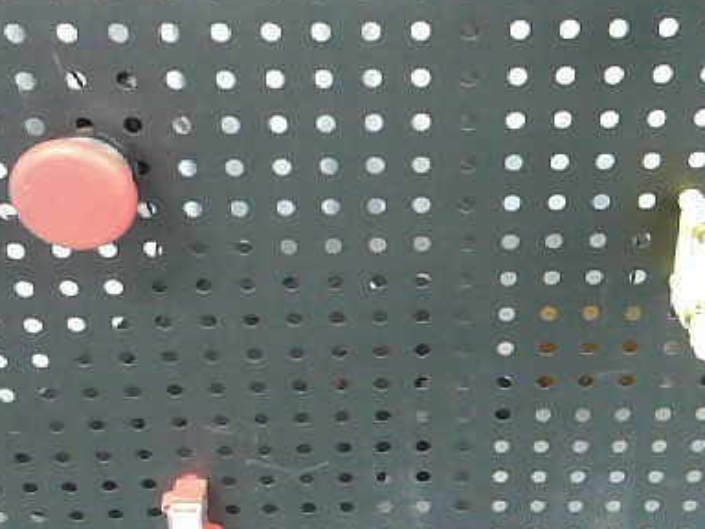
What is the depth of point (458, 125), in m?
0.303
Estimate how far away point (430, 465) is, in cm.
36.8
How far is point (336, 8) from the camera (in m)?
0.283
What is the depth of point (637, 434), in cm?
36.4
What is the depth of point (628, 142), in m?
0.306
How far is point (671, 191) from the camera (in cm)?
31.4
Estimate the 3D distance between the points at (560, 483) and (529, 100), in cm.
16.9
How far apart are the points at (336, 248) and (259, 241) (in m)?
0.027
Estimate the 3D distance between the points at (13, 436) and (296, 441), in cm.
11.1
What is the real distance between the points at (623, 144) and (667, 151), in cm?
1.6
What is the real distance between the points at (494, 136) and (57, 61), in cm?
14.4
